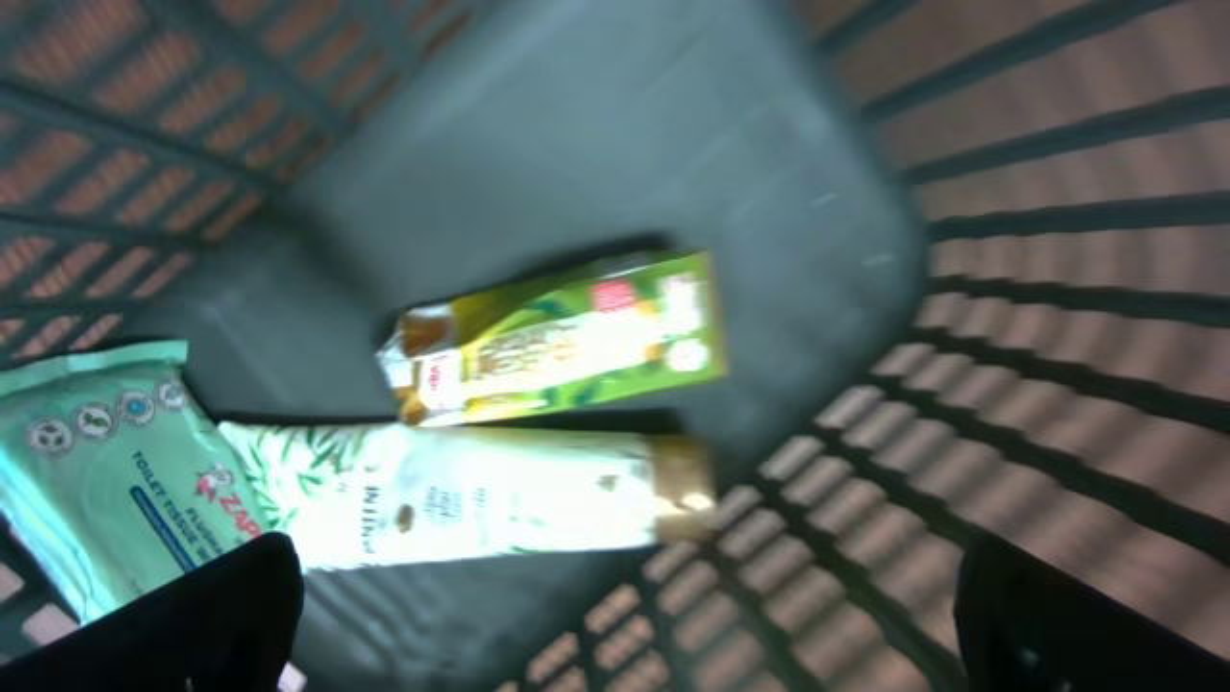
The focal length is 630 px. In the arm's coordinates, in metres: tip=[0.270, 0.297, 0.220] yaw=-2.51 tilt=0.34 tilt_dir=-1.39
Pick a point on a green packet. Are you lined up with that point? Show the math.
Green packet: at (596, 335)
Where the gripper would land: (553, 373)
Error right in the image ~ 0.017 m
Error up in the image ~ 0.016 m
Image right, in the arm's axes = (cos(yaw), sin(yaw)) = (cos(-2.51), sin(-2.51)) = (-0.807, -0.590)
Image up, in the arm's axes = (-sin(yaw), cos(yaw)) = (0.590, -0.807)
Move = error right * image right + error up * image up = 0.017 * (-0.807, -0.590) + 0.016 * (0.590, -0.807) = (-0.004, -0.023) m
New position = tip + move = (0.270, 0.297) + (-0.004, -0.023) = (0.266, 0.274) m
Length of the move = sqrt((-0.004)**2 + (-0.023)**2) = 0.023 m
Lined up (within 0.02 m)? 0.023 >= 0.02, so no
